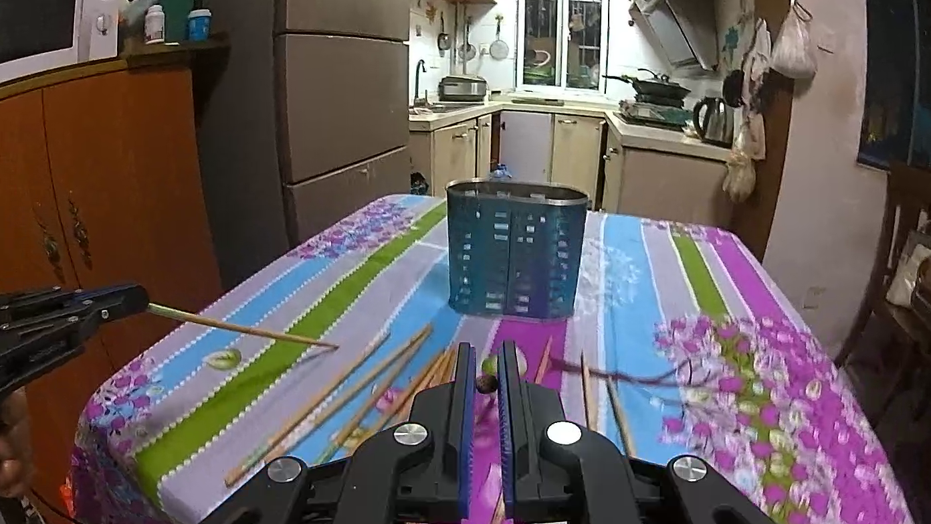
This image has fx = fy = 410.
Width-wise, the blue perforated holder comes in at 15 cm.
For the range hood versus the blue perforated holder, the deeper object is the range hood.
